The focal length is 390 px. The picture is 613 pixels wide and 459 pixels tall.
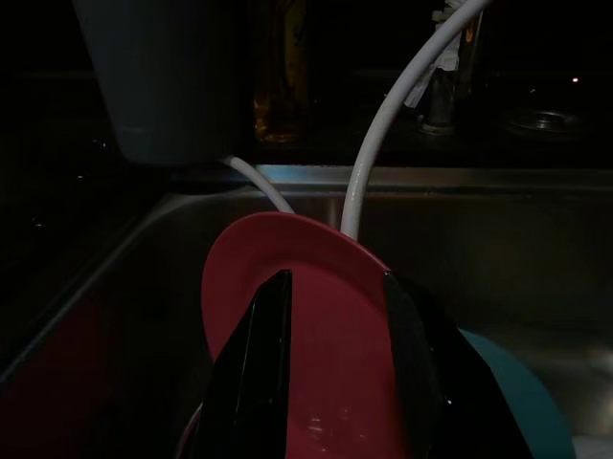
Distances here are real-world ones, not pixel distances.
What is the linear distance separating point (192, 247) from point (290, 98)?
157 mm

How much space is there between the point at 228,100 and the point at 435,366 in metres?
0.29

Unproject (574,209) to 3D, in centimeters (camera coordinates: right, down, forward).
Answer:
(22.8, -1.3, 32.4)

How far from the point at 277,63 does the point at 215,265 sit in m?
0.18

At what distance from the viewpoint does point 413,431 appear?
0.242 ft

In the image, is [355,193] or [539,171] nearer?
[355,193]

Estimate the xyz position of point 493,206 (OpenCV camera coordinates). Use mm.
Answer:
(163, -16, 331)

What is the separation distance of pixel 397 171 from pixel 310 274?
6.50 inches

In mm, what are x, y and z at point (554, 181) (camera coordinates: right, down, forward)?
(214, -38, 330)

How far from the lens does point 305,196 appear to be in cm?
34.0

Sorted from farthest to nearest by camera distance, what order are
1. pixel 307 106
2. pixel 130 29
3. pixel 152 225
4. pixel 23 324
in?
1. pixel 307 106
2. pixel 152 225
3. pixel 130 29
4. pixel 23 324

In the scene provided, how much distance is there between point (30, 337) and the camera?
0.19 m

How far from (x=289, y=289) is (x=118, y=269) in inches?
8.19

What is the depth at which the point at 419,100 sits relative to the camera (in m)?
0.35

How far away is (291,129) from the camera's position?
1.192 ft

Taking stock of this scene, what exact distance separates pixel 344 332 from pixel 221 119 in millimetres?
202

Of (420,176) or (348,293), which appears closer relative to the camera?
(348,293)

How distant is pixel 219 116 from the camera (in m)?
0.32

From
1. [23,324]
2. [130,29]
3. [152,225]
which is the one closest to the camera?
[23,324]

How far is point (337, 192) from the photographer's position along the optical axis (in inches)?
13.27

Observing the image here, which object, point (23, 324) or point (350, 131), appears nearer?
point (23, 324)

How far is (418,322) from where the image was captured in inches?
3.26

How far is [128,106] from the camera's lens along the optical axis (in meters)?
0.30
